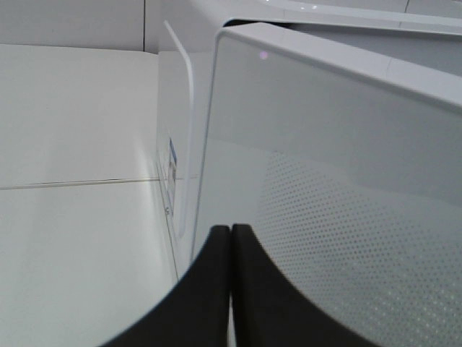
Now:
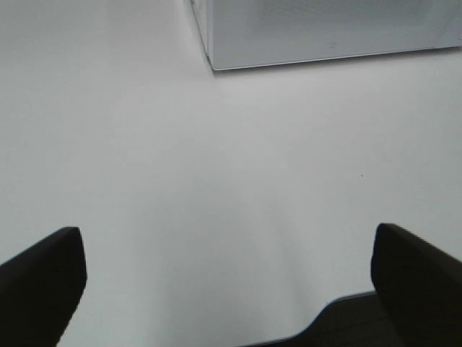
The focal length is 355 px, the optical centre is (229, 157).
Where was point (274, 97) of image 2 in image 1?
out of view
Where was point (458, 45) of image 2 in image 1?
out of view
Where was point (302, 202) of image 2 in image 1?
out of view
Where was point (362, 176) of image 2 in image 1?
out of view
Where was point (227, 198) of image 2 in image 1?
out of view
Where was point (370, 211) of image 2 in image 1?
out of view
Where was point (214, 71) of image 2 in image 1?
out of view
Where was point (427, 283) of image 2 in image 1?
on the gripper
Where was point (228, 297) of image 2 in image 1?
out of view
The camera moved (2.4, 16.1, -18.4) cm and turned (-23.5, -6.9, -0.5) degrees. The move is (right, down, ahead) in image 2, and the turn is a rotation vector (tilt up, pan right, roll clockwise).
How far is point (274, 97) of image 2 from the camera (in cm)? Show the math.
Match in image 1: out of view, so can't triangulate
Estimated depth ≈ 50.0 cm
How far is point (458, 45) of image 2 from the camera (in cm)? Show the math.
Match in image 1: out of view, so can't triangulate
Estimated depth ≈ 57.3 cm
